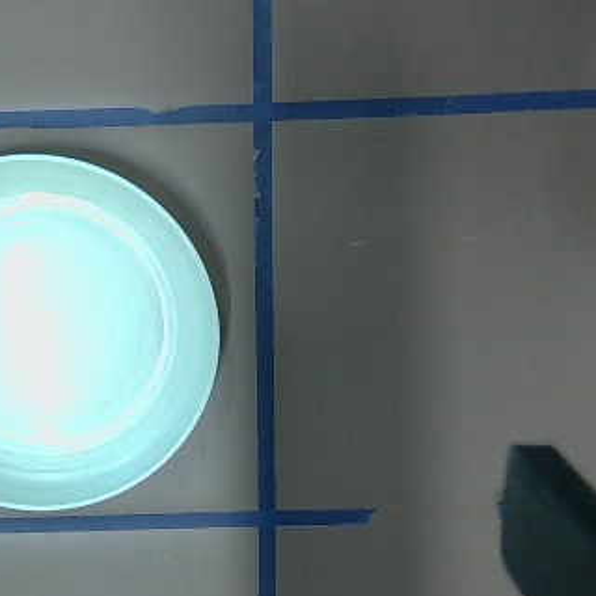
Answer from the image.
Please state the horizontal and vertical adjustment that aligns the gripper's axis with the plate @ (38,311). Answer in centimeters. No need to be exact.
left: 10, down: 5
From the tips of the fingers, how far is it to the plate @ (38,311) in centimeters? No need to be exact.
34
